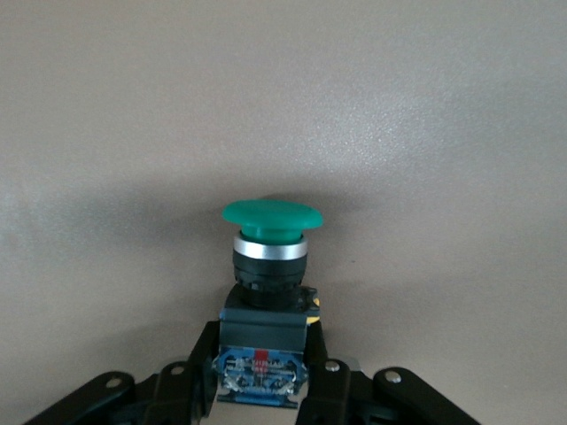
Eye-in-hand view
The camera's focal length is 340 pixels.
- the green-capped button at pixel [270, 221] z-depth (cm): 12.5
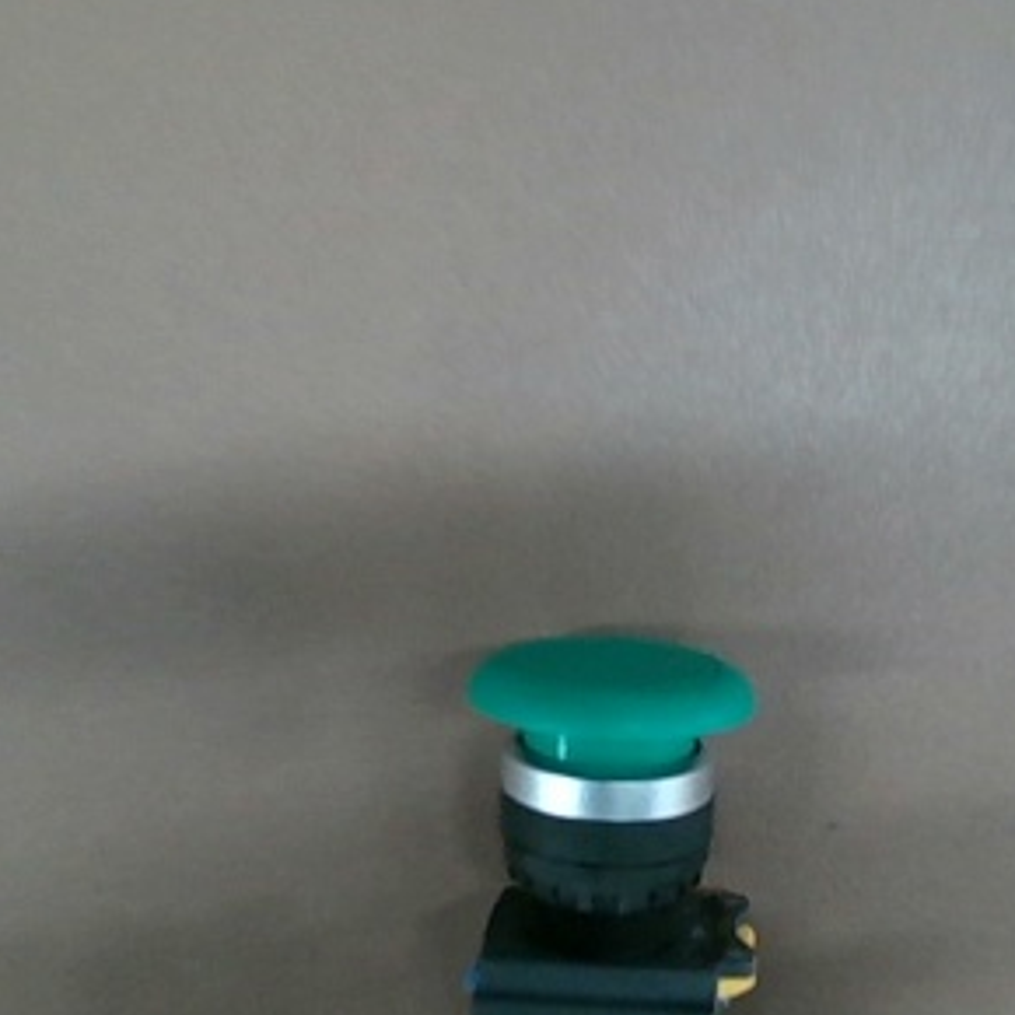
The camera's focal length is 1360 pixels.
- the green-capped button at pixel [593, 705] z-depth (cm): 17.4
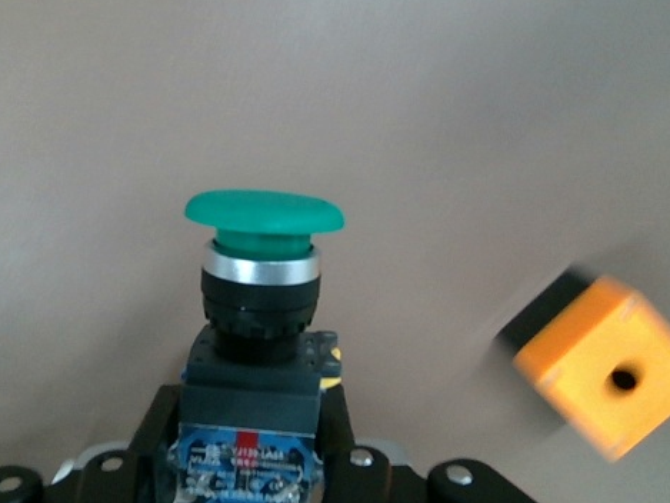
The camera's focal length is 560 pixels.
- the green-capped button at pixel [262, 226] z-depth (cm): 13.7
